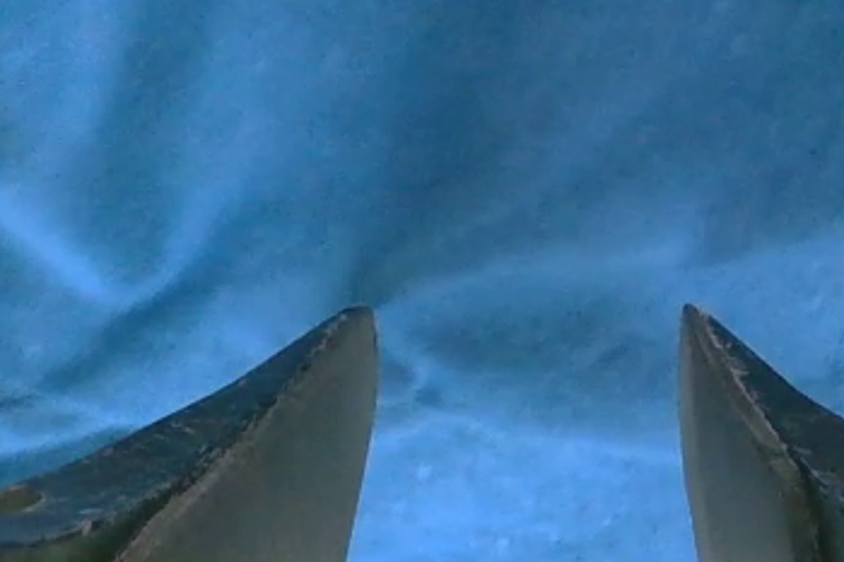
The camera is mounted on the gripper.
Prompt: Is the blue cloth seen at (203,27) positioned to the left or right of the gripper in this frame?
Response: left

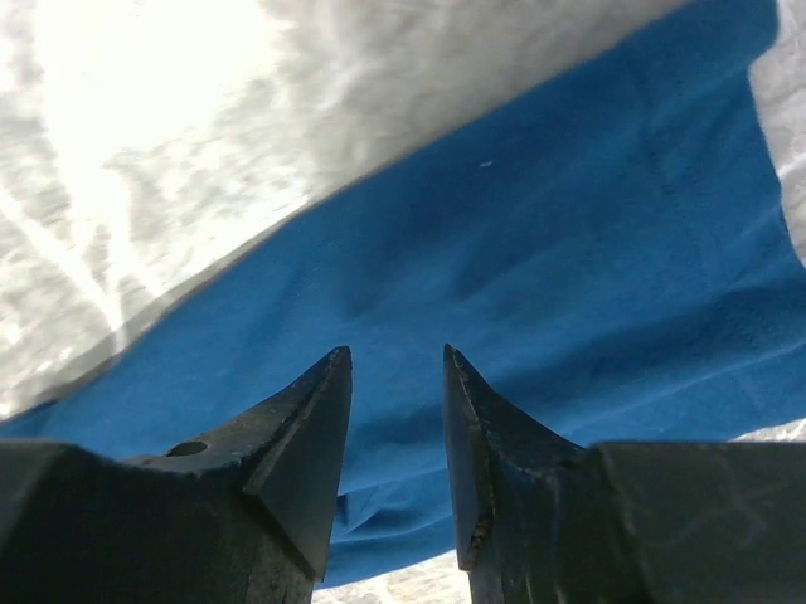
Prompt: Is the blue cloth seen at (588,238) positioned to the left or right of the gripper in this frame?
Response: right

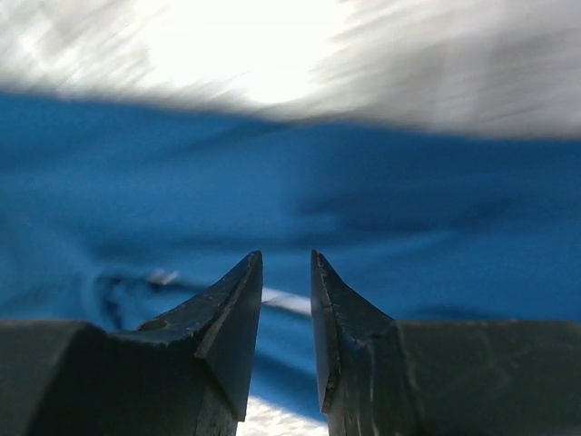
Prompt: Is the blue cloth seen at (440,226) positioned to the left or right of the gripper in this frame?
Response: right

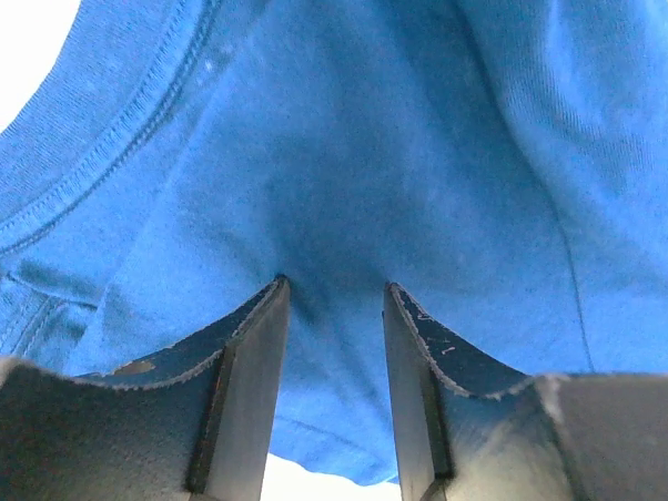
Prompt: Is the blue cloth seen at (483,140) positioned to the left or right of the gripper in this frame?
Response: right

